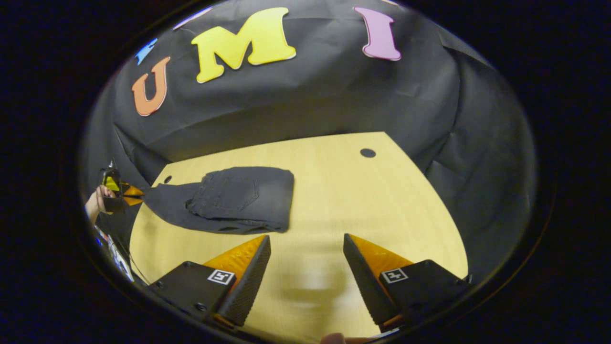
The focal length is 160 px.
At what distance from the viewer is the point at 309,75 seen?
1.287 ft

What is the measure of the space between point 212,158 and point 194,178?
0.13 m

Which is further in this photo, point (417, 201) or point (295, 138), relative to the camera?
point (295, 138)

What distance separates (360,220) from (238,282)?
0.977 ft

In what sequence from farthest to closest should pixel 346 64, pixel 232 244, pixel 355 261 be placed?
1. pixel 346 64
2. pixel 232 244
3. pixel 355 261

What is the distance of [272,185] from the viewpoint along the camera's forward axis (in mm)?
368

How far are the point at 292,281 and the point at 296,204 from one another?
0.677ft

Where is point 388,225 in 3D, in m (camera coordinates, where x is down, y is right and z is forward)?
(0.124, 0.181, 0.287)

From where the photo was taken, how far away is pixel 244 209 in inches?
12.29

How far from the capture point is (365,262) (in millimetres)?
89

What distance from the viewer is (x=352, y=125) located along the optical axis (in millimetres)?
569

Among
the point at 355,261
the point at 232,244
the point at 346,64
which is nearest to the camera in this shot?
the point at 355,261

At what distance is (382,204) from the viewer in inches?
13.05

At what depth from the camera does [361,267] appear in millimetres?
86

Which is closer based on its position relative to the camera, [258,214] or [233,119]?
[258,214]

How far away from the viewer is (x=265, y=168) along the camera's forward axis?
0.41 metres

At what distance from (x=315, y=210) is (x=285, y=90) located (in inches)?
16.84

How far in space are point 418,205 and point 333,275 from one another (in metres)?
0.27

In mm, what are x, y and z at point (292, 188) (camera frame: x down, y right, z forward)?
(38, -36, 400)

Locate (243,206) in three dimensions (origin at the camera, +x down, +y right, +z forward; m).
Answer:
(0.079, -0.142, 0.318)

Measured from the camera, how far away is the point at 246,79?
0.38 m

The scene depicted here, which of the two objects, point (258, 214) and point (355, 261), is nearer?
point (355, 261)

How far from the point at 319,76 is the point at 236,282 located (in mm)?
555
